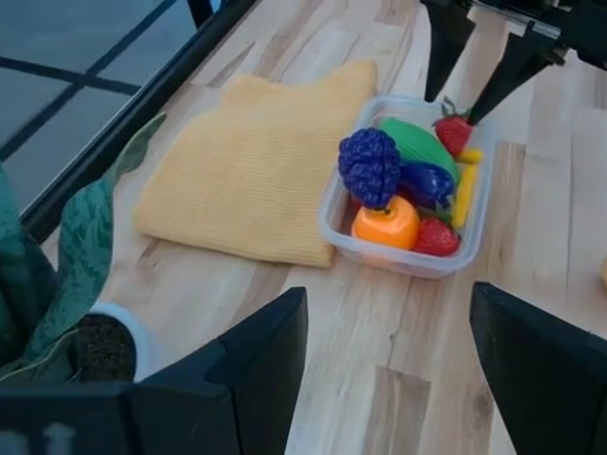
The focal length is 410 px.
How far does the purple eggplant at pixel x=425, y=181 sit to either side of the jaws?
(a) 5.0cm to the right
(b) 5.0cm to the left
a
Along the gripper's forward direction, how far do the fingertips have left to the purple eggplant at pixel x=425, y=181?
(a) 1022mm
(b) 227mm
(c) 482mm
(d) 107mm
b
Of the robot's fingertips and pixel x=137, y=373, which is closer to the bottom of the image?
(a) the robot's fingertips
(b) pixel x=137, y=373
b
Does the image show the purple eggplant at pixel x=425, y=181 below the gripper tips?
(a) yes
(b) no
b
